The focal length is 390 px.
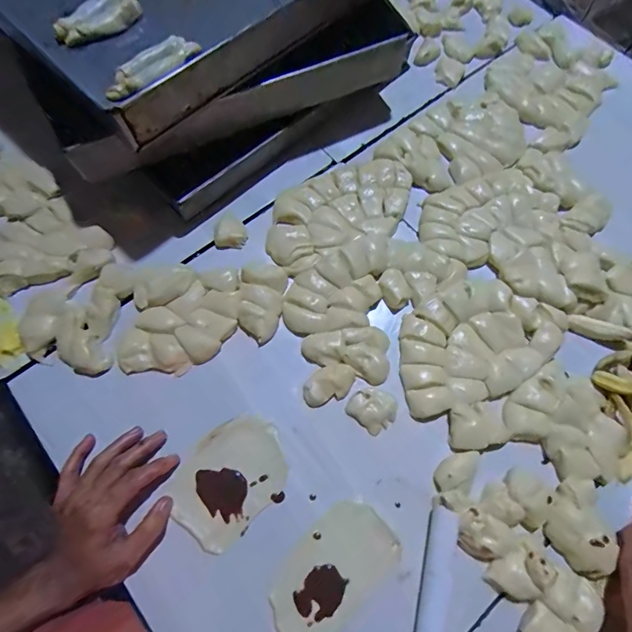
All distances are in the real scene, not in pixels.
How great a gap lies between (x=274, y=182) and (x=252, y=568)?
0.456 m

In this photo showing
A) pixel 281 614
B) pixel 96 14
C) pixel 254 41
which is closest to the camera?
pixel 281 614

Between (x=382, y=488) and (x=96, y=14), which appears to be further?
(x=96, y=14)

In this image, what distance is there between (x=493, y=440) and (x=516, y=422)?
3.3cm

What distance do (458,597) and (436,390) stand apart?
198 mm

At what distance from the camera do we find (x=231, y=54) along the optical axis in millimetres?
409

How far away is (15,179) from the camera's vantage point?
504 millimetres

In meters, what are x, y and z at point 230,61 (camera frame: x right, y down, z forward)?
(-0.090, -0.270, 0.415)

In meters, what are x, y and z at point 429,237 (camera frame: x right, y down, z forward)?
(0.150, -0.103, 0.505)

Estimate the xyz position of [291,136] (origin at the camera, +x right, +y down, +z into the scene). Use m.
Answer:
(-0.033, -0.242, 0.526)

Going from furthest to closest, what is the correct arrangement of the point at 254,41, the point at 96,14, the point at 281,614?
the point at 96,14
the point at 254,41
the point at 281,614

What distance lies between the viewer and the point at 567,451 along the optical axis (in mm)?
405

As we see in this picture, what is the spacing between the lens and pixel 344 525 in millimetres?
397

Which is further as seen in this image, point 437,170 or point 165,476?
point 437,170

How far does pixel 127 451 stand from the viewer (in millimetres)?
399

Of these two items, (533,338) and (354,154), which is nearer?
(533,338)

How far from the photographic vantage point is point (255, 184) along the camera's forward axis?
53.8 cm

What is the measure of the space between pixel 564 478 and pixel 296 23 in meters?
0.583

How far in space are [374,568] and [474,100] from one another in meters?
0.632

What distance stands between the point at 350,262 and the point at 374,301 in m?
0.056

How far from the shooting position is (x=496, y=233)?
495 mm

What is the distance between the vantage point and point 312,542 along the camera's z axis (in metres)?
0.392

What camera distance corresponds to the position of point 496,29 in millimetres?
638
